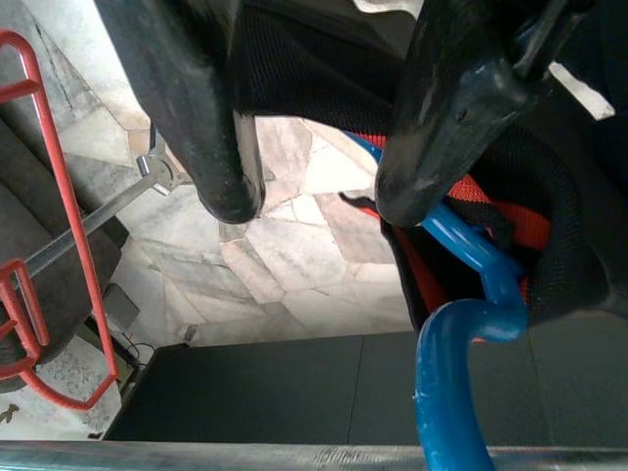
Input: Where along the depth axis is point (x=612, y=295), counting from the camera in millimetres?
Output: 103
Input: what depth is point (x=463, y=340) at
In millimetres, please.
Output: 93
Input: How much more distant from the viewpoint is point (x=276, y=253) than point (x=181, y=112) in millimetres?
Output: 1118
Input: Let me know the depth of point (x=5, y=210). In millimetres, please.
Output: 873
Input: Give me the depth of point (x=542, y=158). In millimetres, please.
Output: 100
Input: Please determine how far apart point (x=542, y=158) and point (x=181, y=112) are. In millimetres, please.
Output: 90
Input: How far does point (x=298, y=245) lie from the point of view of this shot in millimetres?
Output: 1130
